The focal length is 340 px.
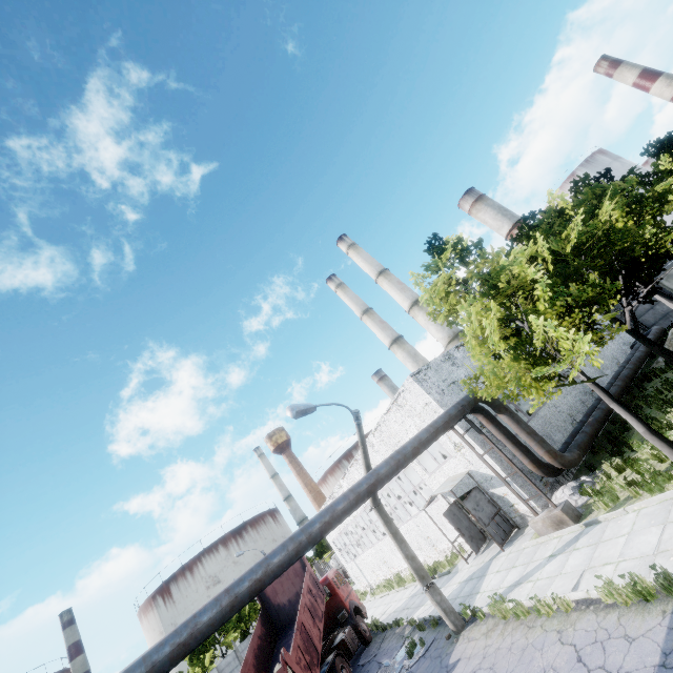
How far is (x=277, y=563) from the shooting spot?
8.67m

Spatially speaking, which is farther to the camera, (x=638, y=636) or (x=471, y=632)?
(x=471, y=632)

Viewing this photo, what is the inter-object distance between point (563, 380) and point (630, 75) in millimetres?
92607

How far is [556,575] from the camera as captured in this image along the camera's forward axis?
9586 millimetres

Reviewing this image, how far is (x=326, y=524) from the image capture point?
956 cm

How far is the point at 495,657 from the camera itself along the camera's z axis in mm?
8594

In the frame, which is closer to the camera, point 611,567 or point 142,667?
point 142,667

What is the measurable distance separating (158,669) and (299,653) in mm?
7427

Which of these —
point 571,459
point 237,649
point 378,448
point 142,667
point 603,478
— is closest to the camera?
point 142,667

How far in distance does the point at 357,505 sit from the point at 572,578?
5.86 metres

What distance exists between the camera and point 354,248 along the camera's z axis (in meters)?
45.4

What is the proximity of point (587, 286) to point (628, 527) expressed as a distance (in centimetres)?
686

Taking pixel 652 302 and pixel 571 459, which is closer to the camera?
pixel 652 302

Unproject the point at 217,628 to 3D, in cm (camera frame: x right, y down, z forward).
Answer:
(-277, 677, 780)

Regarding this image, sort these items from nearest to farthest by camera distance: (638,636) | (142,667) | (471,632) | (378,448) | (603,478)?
(638,636)
(142,667)
(471,632)
(603,478)
(378,448)

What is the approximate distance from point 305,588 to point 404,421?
30.2 ft

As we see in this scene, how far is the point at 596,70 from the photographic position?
230 ft

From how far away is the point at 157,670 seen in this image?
7004 millimetres

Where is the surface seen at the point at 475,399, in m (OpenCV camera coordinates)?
(5.82, 2.61, 14.06)

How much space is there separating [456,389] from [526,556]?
7.28 m

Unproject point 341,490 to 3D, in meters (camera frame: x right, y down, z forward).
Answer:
(0.39, 12.80, 27.97)

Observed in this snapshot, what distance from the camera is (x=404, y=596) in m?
19.9

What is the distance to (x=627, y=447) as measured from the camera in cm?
1255
